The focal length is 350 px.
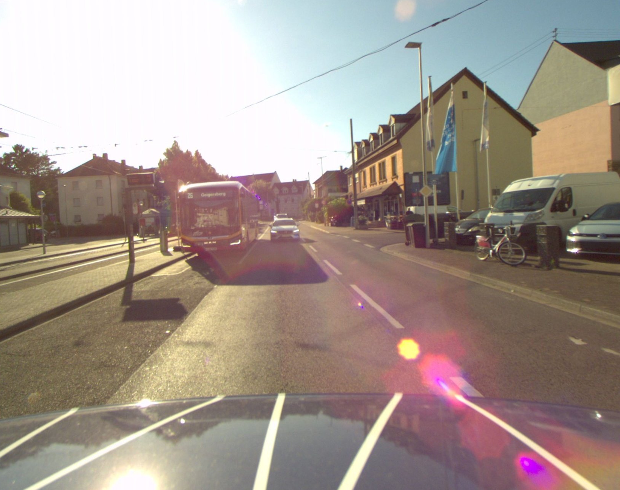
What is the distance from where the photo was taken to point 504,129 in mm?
29903

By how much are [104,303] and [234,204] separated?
291 inches

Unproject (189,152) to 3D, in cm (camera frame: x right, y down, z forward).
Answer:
(-2006, -1517, 5420)

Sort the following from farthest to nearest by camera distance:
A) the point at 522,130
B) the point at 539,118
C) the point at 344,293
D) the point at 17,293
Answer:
the point at 539,118 > the point at 522,130 > the point at 17,293 > the point at 344,293

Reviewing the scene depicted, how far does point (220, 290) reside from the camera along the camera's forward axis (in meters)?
8.14

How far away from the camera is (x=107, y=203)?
55689 millimetres

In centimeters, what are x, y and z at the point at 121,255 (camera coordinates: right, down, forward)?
(-1024, 56, 1785)

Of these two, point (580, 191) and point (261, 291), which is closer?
point (261, 291)

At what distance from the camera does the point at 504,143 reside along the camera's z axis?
30004 mm

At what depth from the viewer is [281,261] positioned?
1302cm

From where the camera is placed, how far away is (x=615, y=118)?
101 ft

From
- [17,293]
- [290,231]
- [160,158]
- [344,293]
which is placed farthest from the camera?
[160,158]

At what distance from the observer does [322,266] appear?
11660 mm

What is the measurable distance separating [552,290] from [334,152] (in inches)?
906

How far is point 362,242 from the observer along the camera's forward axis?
20.6 m

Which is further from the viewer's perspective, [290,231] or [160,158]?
[160,158]

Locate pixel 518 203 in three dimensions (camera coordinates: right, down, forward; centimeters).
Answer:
(743, -154, 1307)

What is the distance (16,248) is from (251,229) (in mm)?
22512

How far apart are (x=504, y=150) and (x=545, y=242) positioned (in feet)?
82.3

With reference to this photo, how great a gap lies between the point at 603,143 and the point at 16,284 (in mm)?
41768

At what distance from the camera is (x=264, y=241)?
2325cm

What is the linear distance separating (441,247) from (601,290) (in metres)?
8.83
